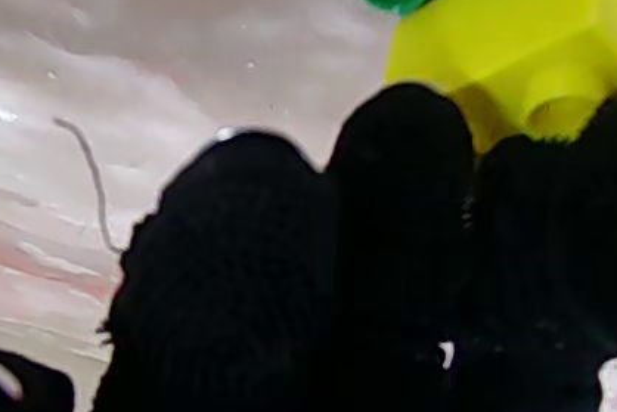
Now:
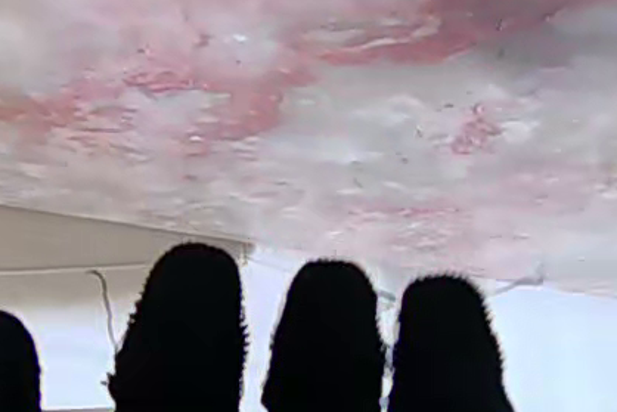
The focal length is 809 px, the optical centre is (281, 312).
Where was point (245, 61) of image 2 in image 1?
hidden
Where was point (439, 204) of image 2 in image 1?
out of view
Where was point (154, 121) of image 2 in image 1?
hidden
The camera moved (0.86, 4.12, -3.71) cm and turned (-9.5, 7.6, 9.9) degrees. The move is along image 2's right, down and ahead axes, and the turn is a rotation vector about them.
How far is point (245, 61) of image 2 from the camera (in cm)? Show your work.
Match in image 1: hidden, so can't triangulate
Depth by eye ≈ 31.6 cm
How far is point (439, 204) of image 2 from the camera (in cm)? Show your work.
Match in image 1: out of view, so can't triangulate
Depth by eye ≈ 50.1 cm
